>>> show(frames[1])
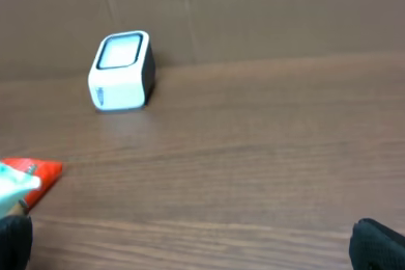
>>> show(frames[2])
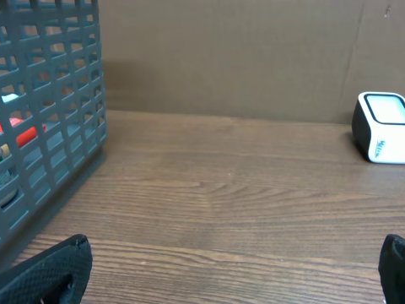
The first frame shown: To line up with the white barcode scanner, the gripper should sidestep left.
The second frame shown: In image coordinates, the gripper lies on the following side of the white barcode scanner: left.
